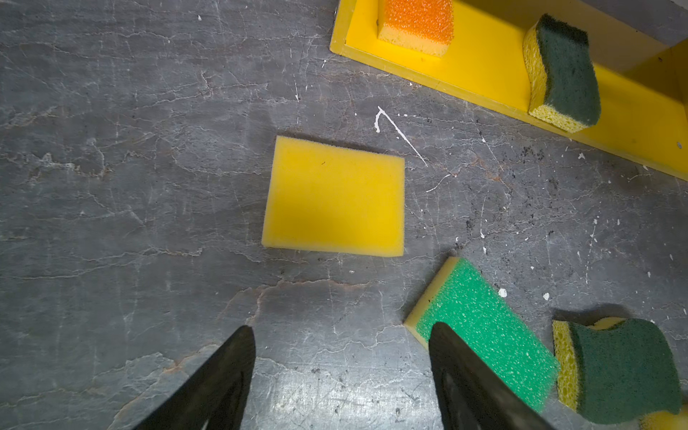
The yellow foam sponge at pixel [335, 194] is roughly 9.7 centimetres across.
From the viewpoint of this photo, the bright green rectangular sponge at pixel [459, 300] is 18.6 centimetres away.
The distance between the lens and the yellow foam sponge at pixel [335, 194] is 16.8 centimetres.
